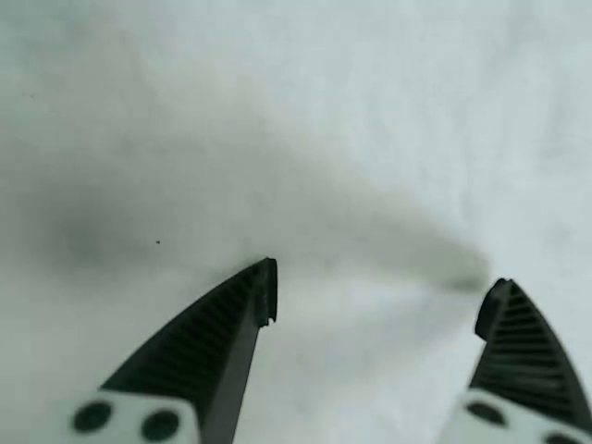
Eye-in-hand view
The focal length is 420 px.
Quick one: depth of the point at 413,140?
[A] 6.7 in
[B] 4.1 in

[B] 4.1 in

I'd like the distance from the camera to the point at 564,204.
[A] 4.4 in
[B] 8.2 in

[A] 4.4 in

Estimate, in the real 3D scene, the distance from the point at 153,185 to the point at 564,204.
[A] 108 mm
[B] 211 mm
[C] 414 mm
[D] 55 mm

[A] 108 mm

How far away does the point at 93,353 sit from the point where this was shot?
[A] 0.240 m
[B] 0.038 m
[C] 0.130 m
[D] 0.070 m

[C] 0.130 m

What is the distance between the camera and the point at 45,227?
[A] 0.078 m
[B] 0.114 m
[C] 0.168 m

[B] 0.114 m

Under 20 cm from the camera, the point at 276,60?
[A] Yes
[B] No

[A] Yes

